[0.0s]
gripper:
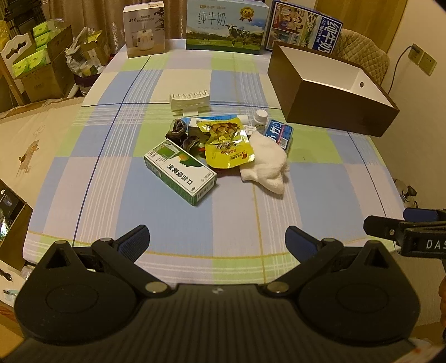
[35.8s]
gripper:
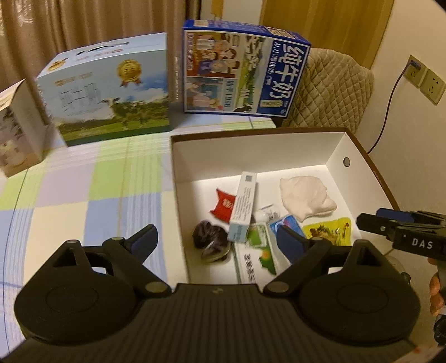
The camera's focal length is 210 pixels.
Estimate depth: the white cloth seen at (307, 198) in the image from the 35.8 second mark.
It's roughly 346 mm from the lens.
